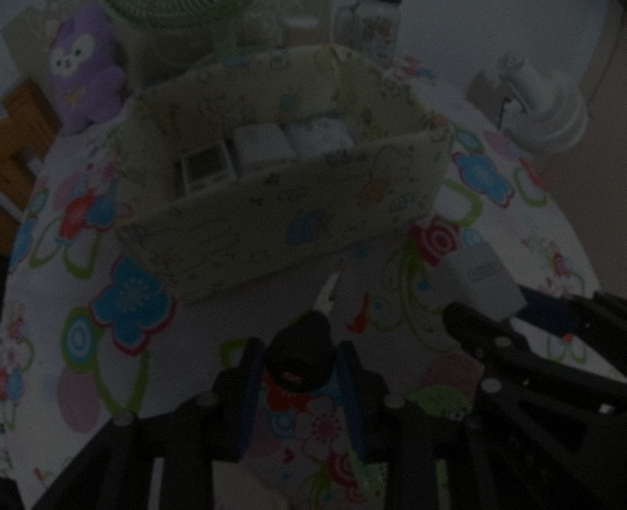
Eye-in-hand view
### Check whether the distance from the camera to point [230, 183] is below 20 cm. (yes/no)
Yes.

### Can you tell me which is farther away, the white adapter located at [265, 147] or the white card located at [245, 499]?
white adapter

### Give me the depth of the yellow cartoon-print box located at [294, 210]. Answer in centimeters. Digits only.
14.5

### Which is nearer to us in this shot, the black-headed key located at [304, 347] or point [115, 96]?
black-headed key located at [304, 347]

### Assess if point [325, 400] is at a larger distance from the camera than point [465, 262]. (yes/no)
Yes.

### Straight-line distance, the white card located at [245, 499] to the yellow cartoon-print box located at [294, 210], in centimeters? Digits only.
17.7

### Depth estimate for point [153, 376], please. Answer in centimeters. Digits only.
16.2

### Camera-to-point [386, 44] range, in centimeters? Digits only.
34.1

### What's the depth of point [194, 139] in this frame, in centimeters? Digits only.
22.5

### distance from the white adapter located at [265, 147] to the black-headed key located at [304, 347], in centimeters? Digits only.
17.3

